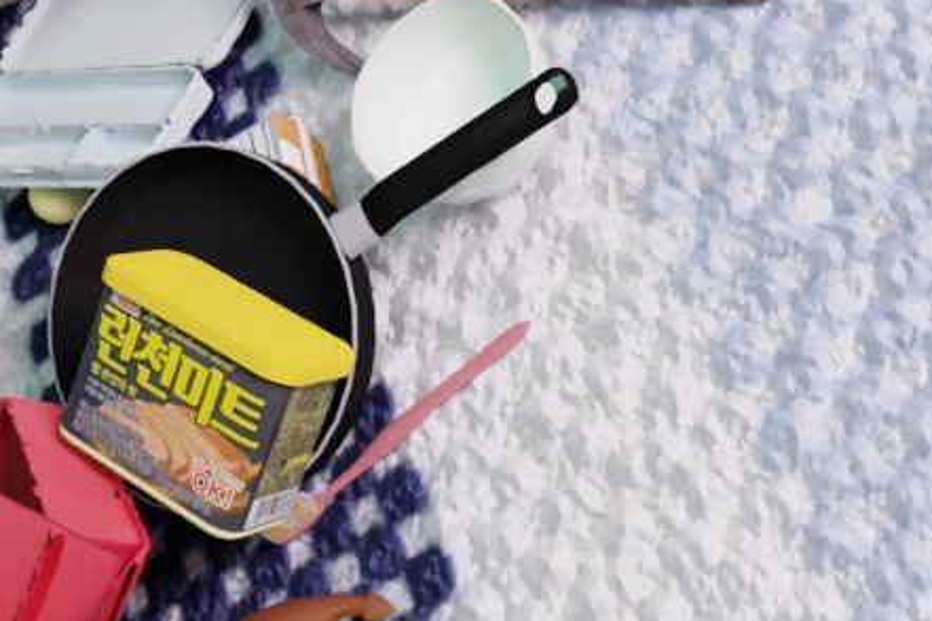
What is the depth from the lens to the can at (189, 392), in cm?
100.6
